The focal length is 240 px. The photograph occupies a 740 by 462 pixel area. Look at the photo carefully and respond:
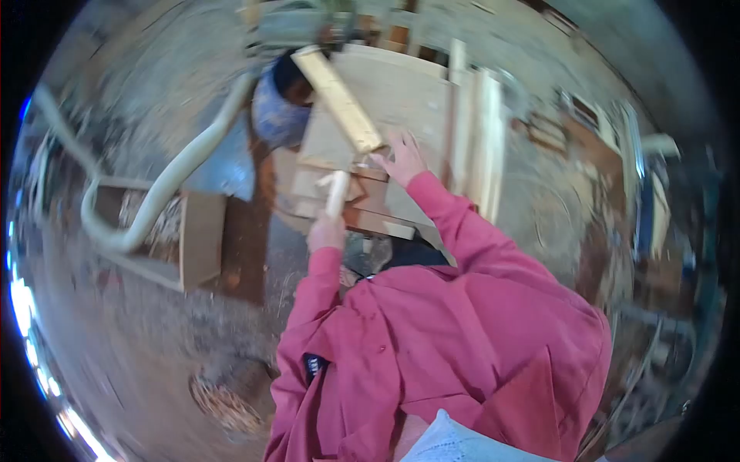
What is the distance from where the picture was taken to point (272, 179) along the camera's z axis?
1481mm

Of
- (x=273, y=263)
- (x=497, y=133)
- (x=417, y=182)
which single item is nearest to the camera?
(x=417, y=182)

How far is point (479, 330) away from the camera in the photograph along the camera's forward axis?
0.21m

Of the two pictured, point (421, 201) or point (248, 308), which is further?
point (248, 308)

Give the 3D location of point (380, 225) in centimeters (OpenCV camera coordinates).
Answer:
(2.5, -2.2, 68.8)

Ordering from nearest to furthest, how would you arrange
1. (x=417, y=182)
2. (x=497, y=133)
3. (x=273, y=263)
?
(x=417, y=182) < (x=497, y=133) < (x=273, y=263)

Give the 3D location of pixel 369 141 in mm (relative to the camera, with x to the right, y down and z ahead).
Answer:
(-6, -249, 615)

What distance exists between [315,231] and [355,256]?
0.91 metres

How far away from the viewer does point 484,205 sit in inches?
24.40

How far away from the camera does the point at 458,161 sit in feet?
2.04

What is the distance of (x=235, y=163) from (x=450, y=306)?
62.13 inches

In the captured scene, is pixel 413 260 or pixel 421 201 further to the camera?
pixel 413 260

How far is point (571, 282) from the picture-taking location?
152.7 cm

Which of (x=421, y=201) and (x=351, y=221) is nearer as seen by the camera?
(x=421, y=201)

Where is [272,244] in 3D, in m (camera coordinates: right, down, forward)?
(-0.647, 0.079, 1.469)

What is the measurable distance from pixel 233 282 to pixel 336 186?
1265 mm

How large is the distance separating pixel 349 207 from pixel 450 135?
0.36 meters

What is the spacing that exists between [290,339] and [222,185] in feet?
4.47

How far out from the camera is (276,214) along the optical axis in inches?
58.72

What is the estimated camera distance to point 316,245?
0.59m

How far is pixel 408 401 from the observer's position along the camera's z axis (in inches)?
6.87

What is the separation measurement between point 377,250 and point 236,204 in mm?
1026

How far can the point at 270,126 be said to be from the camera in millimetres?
985
